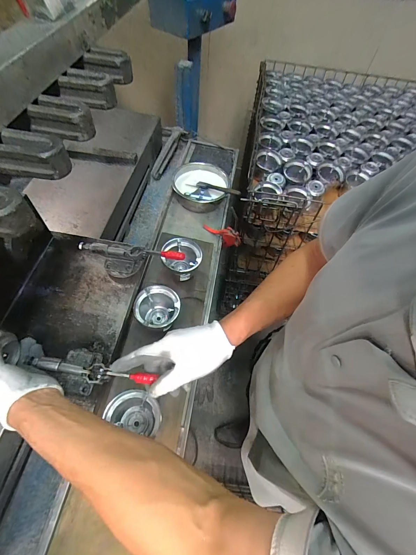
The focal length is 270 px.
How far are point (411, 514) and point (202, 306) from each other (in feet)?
1.723

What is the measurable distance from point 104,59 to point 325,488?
1.633 feet

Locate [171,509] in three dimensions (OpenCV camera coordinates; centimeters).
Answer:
(-3.4, 21.8, 25.1)

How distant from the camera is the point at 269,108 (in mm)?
1020

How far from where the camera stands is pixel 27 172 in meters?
0.243

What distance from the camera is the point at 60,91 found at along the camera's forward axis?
30.2 cm

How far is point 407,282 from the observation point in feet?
0.656

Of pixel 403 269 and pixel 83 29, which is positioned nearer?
pixel 403 269

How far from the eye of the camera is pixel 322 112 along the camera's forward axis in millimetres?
1027

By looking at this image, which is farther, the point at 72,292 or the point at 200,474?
the point at 72,292

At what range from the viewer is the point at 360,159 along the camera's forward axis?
35.09 inches

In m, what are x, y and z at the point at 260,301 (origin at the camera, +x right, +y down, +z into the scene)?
(0.077, 0.036, 0.393)

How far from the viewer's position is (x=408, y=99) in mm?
1128

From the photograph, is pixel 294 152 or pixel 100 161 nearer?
pixel 100 161

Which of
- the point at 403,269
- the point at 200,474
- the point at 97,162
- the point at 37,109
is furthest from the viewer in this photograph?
the point at 97,162

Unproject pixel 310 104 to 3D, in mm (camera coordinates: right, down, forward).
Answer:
(401, -673, 1042)

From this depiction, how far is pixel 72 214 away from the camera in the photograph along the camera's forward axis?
0.665 meters

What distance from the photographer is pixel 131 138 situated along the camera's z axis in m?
0.878

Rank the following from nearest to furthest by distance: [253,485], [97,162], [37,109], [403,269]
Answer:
[403,269], [37,109], [253,485], [97,162]

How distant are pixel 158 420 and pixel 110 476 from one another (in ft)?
0.671

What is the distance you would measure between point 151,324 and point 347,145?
90.7 centimetres

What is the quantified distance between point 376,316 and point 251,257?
855mm

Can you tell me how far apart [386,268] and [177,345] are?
247 millimetres
